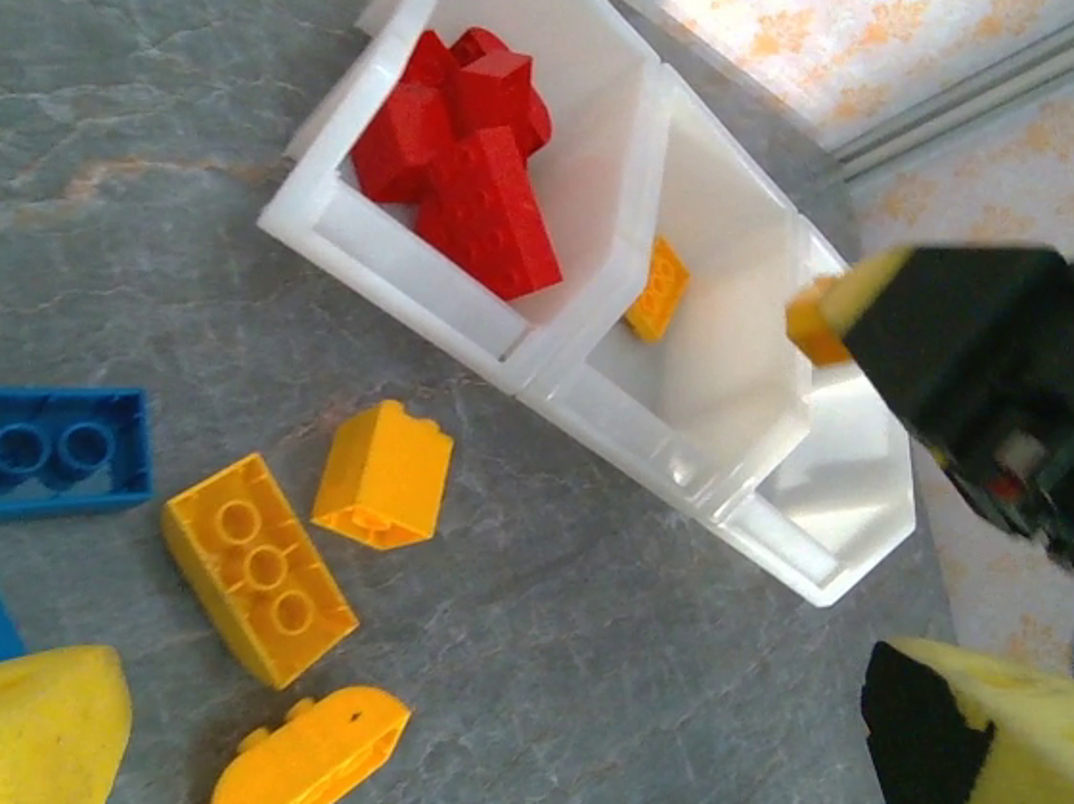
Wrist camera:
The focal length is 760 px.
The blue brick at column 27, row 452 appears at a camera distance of 196 millimetres.
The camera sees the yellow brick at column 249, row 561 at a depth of 224 millimetres.
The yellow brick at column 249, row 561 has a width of 35 millimetres.
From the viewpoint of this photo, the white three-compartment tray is 310 millimetres away.
